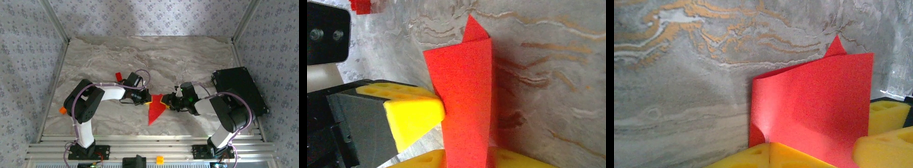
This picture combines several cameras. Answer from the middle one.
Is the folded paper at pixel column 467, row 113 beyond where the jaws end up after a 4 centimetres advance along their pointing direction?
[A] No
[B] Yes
A
